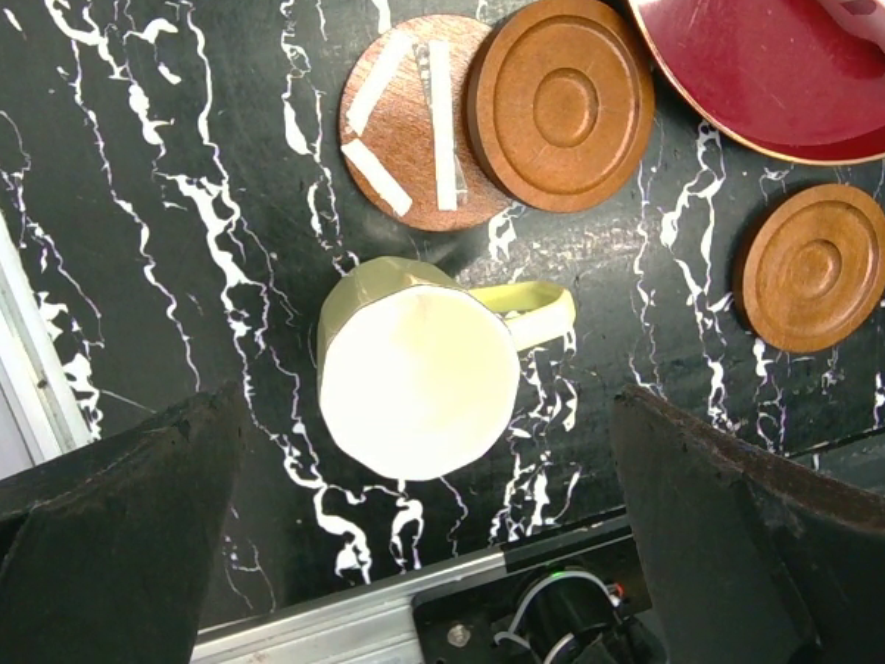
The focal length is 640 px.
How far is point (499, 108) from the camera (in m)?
0.32
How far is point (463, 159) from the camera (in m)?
0.34
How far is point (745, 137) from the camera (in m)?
0.36
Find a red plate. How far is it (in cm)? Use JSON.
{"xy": [797, 86], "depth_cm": 37.2}
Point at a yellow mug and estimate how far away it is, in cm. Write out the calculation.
Pixel: (423, 339)
Endpoints: (318, 355), (517, 388)
Size in pixels = sqrt((517 - 318)^2 + (388 - 355)^2) = 202 px
Actual size ≈ 8.3 cm
Distance from the camera = focal length * actual size / size in pixels = 640 * 8.3 / 202 = 26.3 cm
